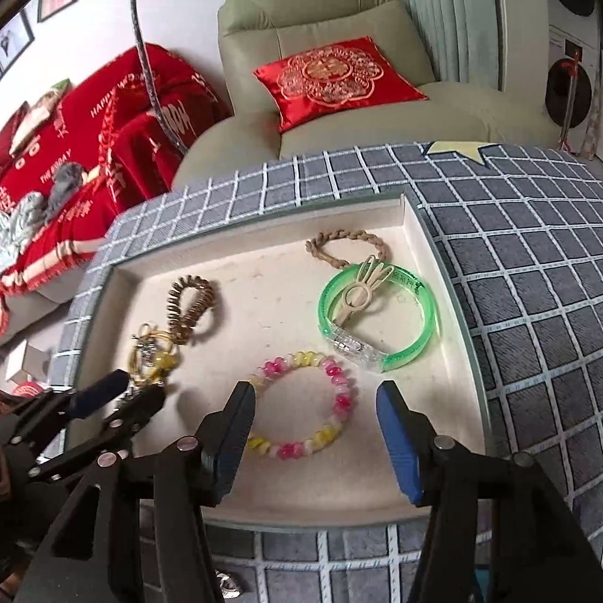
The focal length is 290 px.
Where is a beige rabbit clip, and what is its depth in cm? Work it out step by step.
Position in the image: (356, 298)
Edge pixels: (349, 284), (372, 301)
Size in pixels = sqrt((372 - 349)^2 + (301 - 284)^2) = 29 px
Actual size ≈ 1.9 cm
Depth = focal length * actual size / size in pixels = 290 * 1.9 / 29 = 19.0 cm
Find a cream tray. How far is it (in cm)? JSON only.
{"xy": [266, 279], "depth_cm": 22.0}
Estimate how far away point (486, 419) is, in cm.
11.2
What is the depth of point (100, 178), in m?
0.73
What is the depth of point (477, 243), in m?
0.20
